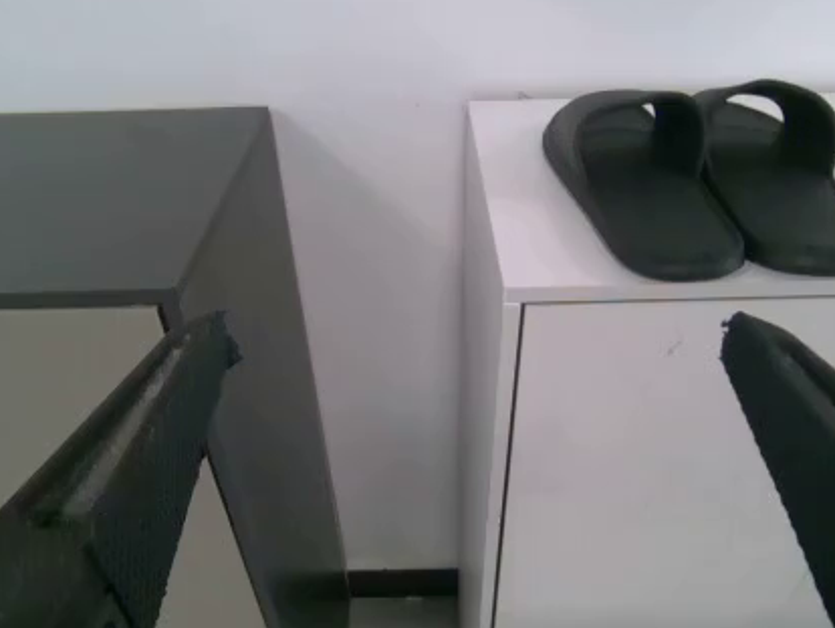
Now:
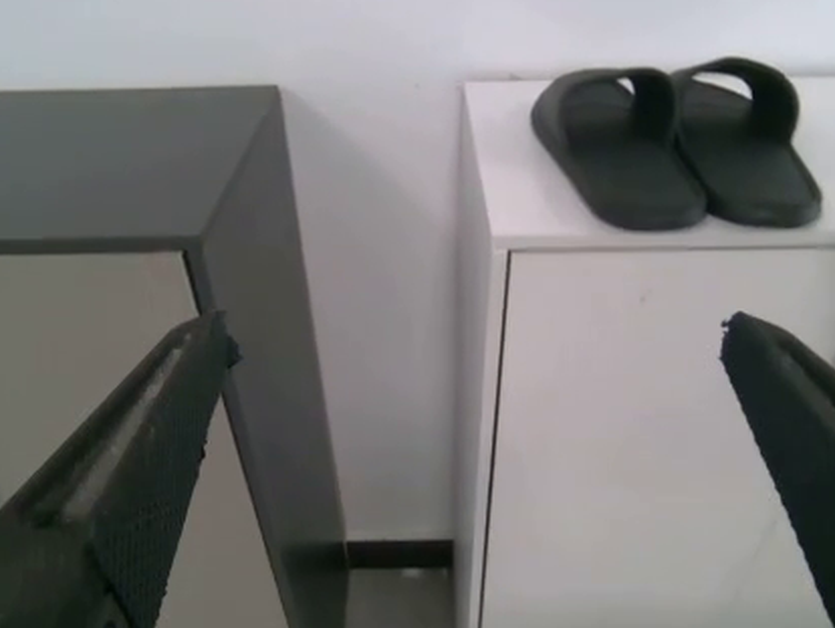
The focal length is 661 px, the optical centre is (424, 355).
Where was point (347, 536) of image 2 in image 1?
[348, 565]
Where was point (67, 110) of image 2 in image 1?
[42, 134]
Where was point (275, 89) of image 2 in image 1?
[265, 111]
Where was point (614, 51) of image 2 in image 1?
[631, 67]
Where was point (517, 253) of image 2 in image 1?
[532, 305]
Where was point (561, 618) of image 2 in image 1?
out of view
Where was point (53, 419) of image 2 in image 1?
[22, 478]
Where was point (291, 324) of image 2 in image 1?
[286, 358]
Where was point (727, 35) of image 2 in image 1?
[754, 49]
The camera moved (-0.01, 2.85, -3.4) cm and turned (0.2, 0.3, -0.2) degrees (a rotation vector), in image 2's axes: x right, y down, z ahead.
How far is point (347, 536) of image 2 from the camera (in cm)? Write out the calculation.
Same point in image 1: (348, 565)
Lens distortion: small
Without the rotation = (348, 565) rotated by (-0.2, -0.3, 0.2) degrees = (344, 567)
Shift in y = 567 - 536 = 31 px
Pixels from centre = 567 - 355 = 212 px
Depth = (focal length · move down - pixels from centre · move ahead) / shift = (661 · 2.85 - 212 · (-3.4)) / 31 = (1883.85 - (-720.8)) / 31 = 2604.65 / 31 = 84.0 cm
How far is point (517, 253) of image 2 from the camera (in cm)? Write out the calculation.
Same point in image 1: (532, 305)
Lens distortion: small
Without the rotation = (532, 305) rotated by (-0.2, -0.3, 0.2) degrees = (529, 308)
Shift in y = 308 - 253 = 55 px
Pixels from centre = 308 - 355 = -47 px
Depth = (focal length · move down - pixels from centre · move ahead) / shift = (661 · 2.85 - (-47) · (-3.4)) / 55 = (1883.85 - 159.8) / 55 = 1724.05 / 55 = 31.3 cm
